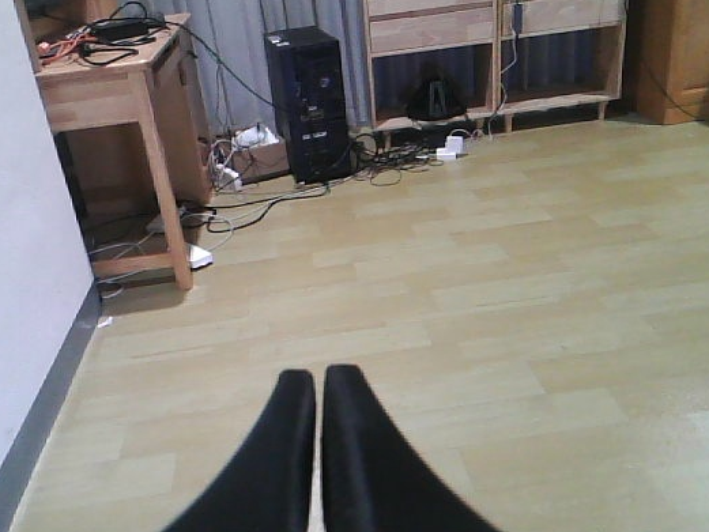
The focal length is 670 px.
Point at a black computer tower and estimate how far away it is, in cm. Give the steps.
Position in the image: (302, 56)
Edges: (299, 27), (320, 181)
Apparent span = sqrt((320 - 299)^2 + (181 - 27)^2) = 155 px
Actual span: about 68.1 cm
Distance = focal length * actual span / apparent span = 670 * 68.1 / 155 = 294.4 cm
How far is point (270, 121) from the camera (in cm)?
330.9
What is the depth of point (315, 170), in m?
2.901
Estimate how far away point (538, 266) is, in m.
2.046
